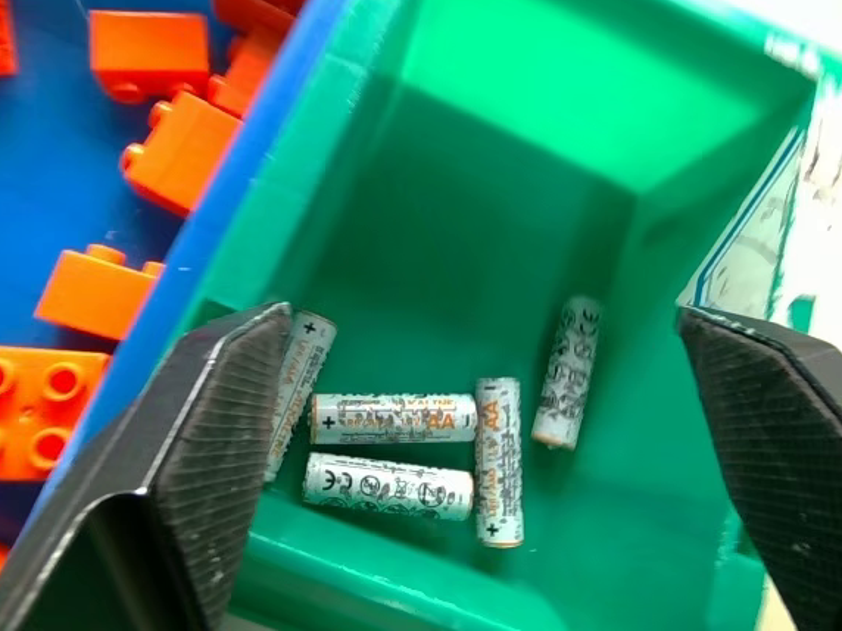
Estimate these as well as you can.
1. Is the silver-grey metal batteries narrow enough for the robot's fingers, which open to 0.03 m? (yes/no)
yes
2. Is the small deep teal-green plastic bin at (567,115) on the right-hand or left-hand side of the silver-grey metal batteries in this picture?
right
3. Compared to the silver-grey metal batteries, is the small deep teal-green plastic bin at (567,115) down or up on screen?
up
